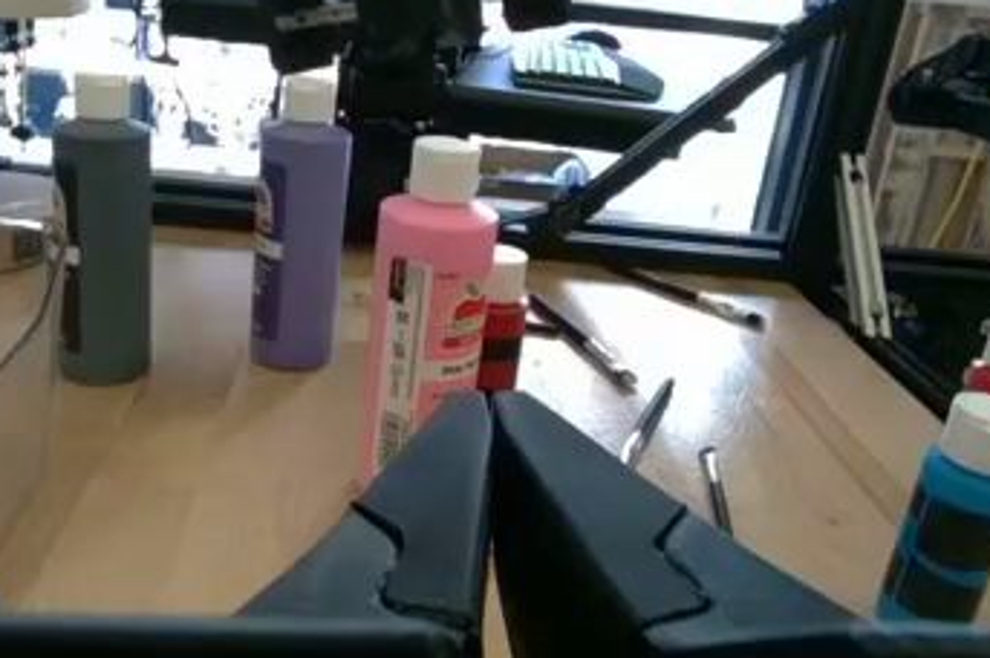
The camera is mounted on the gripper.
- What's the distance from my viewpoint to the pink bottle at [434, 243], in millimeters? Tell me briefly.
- The range from the camera to the pink bottle at [434, 243] is 373 millimeters.
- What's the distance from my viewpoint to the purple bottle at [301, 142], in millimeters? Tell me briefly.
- The range from the camera to the purple bottle at [301, 142] is 488 millimeters.
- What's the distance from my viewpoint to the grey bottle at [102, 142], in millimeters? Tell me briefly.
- The range from the camera to the grey bottle at [102, 142] is 456 millimeters.
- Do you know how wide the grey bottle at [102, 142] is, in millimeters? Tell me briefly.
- Width-wise, the grey bottle at [102, 142] comes in at 41 millimeters.
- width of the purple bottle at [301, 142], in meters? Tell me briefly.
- To grasp the purple bottle at [301, 142], the gripper must open about 0.046 meters.
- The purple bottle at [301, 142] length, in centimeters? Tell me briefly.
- The real-world length of the purple bottle at [301, 142] comes to approximately 16.4 centimeters.
